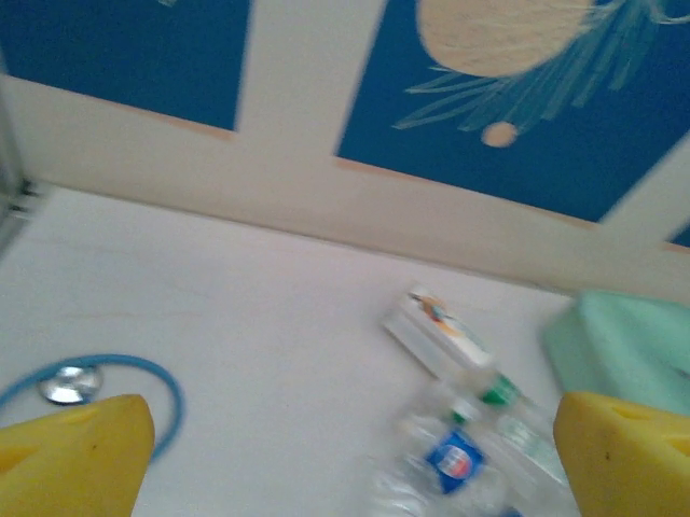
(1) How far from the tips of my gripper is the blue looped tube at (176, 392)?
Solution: ~0.373 meters
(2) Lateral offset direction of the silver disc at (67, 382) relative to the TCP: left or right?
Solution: left
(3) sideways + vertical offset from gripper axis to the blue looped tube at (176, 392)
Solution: 0.169 meters to the left; 0.225 meters down
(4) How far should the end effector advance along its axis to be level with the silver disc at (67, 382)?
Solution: ~0.227 meters
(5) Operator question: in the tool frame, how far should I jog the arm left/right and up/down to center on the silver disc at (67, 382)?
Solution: 0.259 meters to the left; 0.199 meters down
